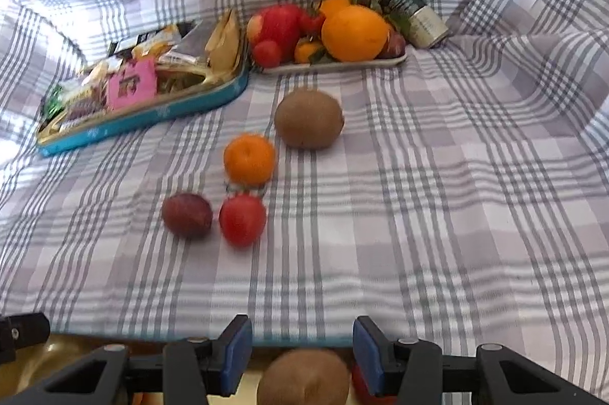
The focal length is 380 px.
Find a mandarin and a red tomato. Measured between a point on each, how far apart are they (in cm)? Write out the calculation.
Mandarin: at (249, 158), depth ≈ 29.3 cm
Red tomato: at (242, 220), depth ≈ 25.7 cm
Gap in the image plane ≈ 5.0 cm
Depth gap = 29.3 - 25.7 = 3.6 cm
Distance = √(gap in the image plane² + depth gap²) = √(5.0² + 3.6²) = 6.2 cm
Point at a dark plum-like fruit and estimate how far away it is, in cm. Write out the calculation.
Pixel: (187, 215)
Opposite edges: (187, 192), (187, 240)
Span in pixels = 240 - 192 = 48 px
Physical span ≈ 3.6 cm
Depth = focal length · physical span / span in pixels = 380 · 3.6 / 48 = 28.5 cm
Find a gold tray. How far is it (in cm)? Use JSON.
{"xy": [40, 365], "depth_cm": 23.6}
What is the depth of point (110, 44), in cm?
50.8
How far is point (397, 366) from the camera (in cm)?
9.2
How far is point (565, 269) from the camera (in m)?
0.217
